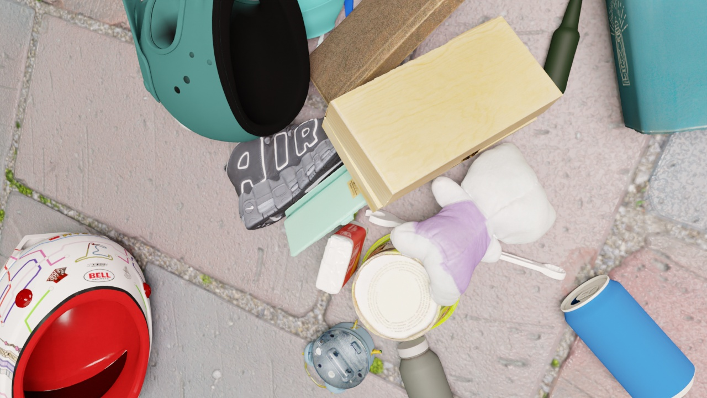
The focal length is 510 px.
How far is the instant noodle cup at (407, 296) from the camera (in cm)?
68.4
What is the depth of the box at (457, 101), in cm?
59.4
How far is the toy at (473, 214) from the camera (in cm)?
61.5
